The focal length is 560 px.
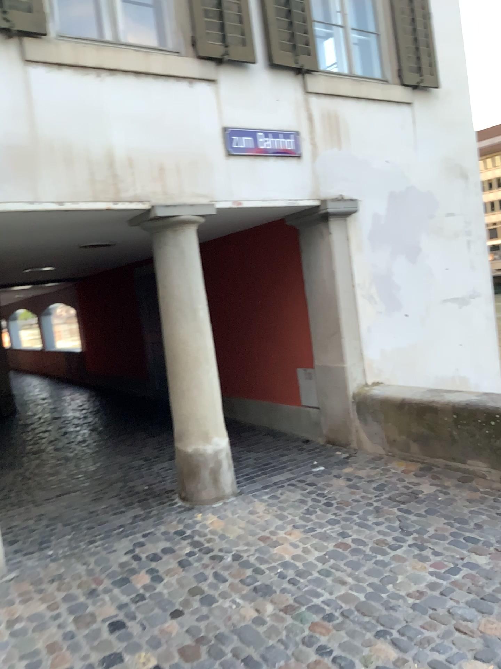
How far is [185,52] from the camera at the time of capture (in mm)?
4207

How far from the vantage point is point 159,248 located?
13.7ft

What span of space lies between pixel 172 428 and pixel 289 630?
1.97 metres

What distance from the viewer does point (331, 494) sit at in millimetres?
4094

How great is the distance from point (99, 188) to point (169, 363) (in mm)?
1333

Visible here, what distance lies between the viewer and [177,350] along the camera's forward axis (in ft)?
13.6

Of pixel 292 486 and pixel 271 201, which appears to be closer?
pixel 292 486

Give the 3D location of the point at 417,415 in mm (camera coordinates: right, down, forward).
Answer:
(1347, 707, 4488)

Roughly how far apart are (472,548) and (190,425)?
2.07 m

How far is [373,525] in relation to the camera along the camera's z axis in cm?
350

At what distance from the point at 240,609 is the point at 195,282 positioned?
2.27 m

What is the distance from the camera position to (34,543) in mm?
3834

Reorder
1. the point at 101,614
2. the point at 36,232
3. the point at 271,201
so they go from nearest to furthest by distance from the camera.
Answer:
1. the point at 101,614
2. the point at 36,232
3. the point at 271,201

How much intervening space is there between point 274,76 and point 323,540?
3.63 metres

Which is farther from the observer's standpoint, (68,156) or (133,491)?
(133,491)

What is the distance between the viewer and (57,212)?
363 centimetres

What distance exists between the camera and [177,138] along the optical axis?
412 cm

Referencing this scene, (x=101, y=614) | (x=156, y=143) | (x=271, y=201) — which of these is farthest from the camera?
(x=271, y=201)

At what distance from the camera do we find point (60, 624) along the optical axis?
2791 millimetres

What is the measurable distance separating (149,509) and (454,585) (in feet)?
7.35

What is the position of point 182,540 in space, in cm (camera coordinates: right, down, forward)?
(-43, 136, 357)

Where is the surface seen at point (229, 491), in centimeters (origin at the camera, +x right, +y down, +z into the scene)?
(-15, 125, 426)

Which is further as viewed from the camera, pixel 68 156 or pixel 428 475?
pixel 428 475
